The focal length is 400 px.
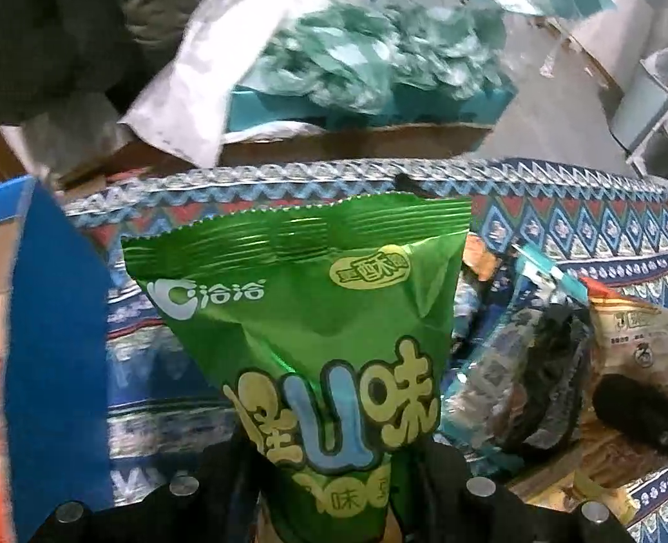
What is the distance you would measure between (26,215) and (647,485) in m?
0.463

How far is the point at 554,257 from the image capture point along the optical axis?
0.980 feet

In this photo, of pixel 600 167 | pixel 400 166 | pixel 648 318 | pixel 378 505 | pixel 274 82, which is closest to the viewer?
pixel 378 505

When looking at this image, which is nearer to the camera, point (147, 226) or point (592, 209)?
point (147, 226)

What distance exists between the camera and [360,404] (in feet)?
0.250

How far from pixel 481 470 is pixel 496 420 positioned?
0.116 ft

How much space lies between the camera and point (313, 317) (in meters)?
0.079

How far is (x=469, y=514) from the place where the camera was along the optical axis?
0.067 m

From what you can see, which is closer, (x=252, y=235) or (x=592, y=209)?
(x=252, y=235)

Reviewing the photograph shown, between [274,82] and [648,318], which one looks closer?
[648,318]

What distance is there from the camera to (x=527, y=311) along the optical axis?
0.258 meters

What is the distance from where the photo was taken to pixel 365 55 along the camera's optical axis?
0.318 m

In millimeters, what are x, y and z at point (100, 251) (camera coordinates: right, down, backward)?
(-169, -18, -250)

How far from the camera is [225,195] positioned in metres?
0.268

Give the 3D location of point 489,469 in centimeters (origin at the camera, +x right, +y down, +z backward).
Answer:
(10.4, 12.8, -22.2)

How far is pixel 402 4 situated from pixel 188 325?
479mm

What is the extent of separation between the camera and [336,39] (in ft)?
1.069

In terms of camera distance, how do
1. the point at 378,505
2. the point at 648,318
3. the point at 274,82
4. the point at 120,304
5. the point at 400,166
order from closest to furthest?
the point at 378,505 → the point at 648,318 → the point at 120,304 → the point at 400,166 → the point at 274,82

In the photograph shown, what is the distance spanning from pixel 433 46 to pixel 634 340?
13.38 inches

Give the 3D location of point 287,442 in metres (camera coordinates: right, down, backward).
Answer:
(-0.010, 0.036, -0.077)

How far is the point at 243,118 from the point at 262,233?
32.3 cm

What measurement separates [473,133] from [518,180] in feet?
0.632

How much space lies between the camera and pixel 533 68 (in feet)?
1.160
